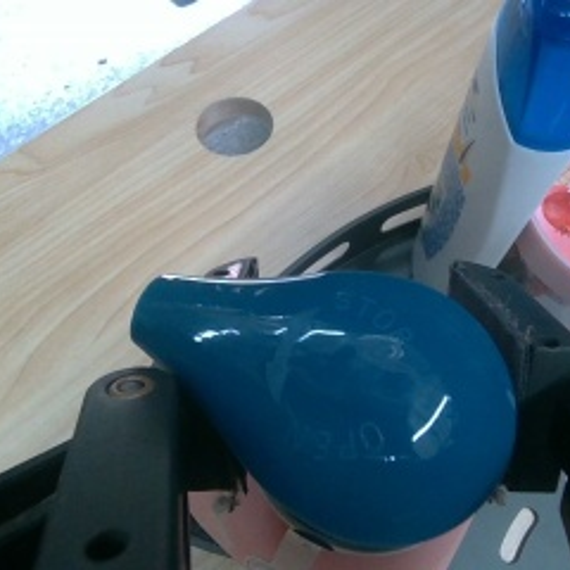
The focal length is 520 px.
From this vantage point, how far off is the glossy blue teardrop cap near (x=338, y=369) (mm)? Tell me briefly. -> 73 mm.
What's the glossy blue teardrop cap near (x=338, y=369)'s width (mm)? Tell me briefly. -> About 46 mm, judging by the image.
